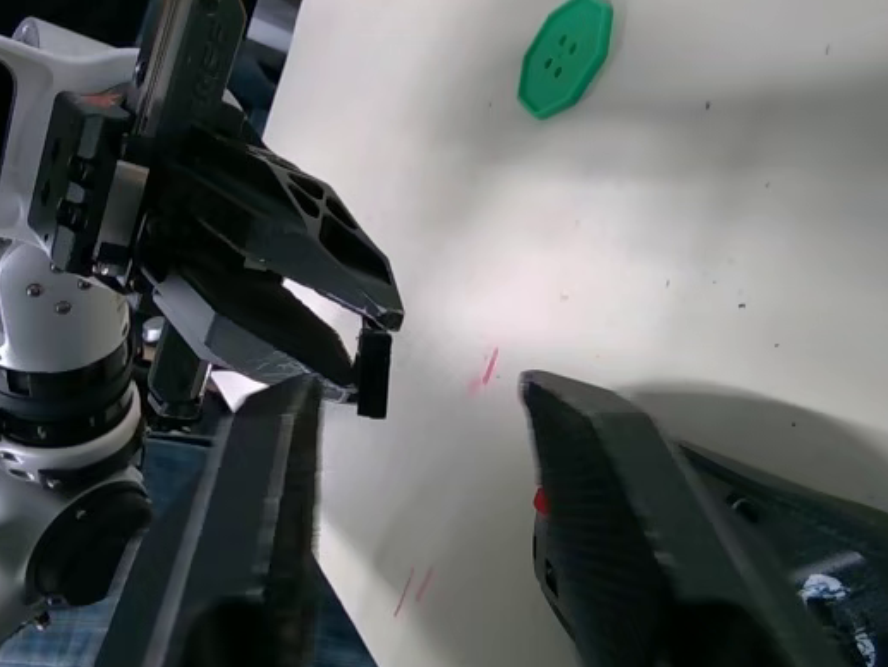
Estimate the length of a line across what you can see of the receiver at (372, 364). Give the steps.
Real size ≈ 1.4 cm
Opposite edges: (368, 416), (375, 330)
Size in the image = √((375 - 368)² + (416 - 330)²) = 86 px
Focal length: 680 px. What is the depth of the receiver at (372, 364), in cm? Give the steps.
Depth = focal length × real size / size in the image = 680 × 1.4 / 86 = 11.1 cm
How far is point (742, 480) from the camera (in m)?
0.138
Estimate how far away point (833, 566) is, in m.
0.119
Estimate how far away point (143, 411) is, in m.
0.316
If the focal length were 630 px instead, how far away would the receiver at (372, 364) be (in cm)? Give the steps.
Depth = focal length × real size / size in the image = 630 × 1.4 / 86 = 10.3 cm
